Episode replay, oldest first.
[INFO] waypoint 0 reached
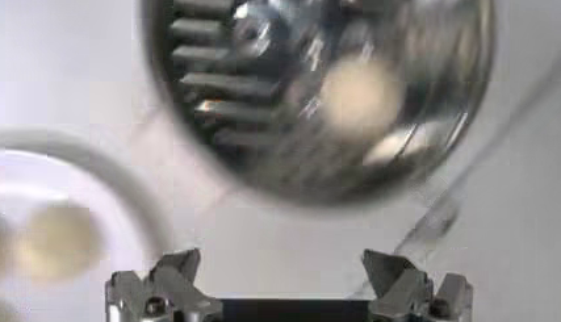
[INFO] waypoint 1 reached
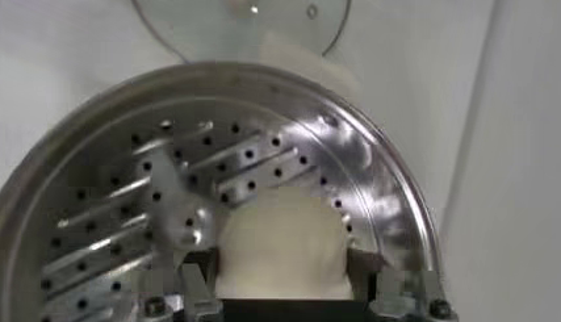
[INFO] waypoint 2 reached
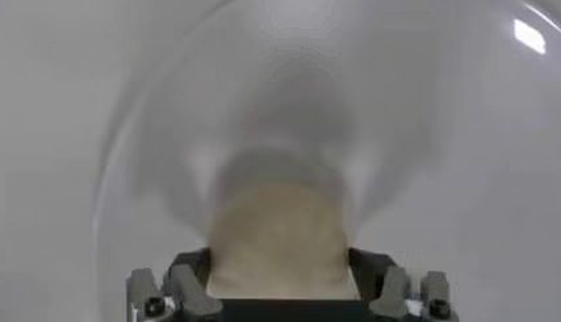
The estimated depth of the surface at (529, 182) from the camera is 26.4 cm.
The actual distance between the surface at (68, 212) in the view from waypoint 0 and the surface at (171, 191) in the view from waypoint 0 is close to 11.6 cm.
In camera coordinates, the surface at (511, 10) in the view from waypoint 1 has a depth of 62.5 cm.
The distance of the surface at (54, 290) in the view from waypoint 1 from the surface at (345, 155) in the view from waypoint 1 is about 22.7 cm.
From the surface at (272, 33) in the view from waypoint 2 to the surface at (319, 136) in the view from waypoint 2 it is 6.4 cm.
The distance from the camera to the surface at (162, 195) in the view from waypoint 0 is 50.2 cm.
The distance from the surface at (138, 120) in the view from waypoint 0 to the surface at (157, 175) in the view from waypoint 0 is 6.8 cm.
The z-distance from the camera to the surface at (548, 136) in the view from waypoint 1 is 49.0 cm.
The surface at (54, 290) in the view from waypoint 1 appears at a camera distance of 28.4 cm.
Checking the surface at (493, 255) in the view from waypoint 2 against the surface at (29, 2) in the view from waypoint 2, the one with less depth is the surface at (29, 2) in the view from waypoint 2.
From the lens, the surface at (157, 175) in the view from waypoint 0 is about 50.1 cm away.
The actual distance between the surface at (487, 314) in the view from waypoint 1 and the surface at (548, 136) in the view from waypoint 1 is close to 20.8 cm.
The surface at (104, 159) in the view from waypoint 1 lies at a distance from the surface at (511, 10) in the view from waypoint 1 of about 59.9 cm.
